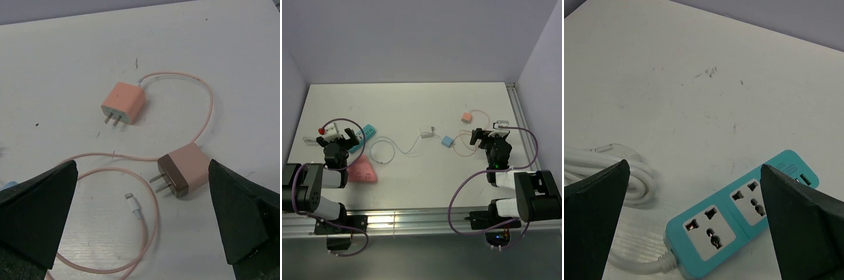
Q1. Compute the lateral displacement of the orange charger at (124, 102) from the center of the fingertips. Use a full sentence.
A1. Measured sideways from the fingers, the position of the orange charger at (124, 102) is 1.0 in to the left.

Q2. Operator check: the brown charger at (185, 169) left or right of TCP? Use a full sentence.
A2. Measured against the claw, the brown charger at (185, 169) lies right.

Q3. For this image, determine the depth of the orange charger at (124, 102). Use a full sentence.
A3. From where the picture was taken, the orange charger at (124, 102) is about 11.0 in away.

